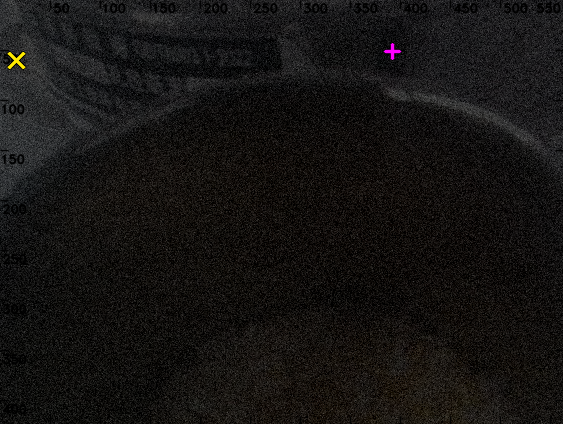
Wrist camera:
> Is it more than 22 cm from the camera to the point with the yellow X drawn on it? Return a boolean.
true
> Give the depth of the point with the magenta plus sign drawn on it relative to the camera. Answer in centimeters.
15.1 cm
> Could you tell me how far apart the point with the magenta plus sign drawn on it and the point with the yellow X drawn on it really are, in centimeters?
17.2 cm
